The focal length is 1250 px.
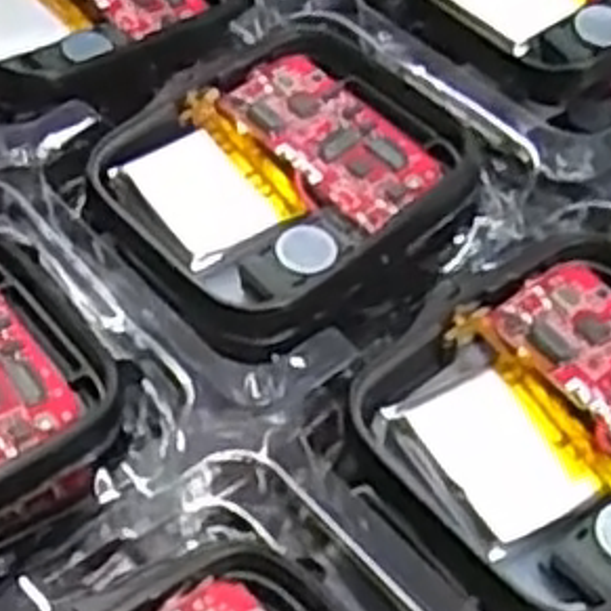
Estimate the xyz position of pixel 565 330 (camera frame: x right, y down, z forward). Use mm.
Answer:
(30, 3, 147)

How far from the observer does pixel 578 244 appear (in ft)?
0.500

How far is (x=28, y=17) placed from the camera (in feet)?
0.590

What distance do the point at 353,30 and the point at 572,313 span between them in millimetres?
56

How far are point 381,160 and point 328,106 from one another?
12mm

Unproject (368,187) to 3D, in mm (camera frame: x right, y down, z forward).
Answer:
(8, -15, 162)

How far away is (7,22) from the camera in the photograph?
17.8 cm

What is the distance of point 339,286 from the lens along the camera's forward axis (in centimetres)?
14.8

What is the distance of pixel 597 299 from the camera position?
0.150 meters

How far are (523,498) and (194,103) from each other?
0.227 feet

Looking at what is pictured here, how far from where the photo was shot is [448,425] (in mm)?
139

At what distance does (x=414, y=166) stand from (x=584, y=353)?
0.114ft

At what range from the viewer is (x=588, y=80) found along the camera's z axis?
173 millimetres

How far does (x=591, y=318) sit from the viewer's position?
14.8cm

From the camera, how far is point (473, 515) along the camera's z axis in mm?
134

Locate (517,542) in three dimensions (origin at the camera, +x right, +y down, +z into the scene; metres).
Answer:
(0.021, 0.024, 0.132)

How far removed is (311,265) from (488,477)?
0.109 feet

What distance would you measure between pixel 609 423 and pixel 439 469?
0.020m
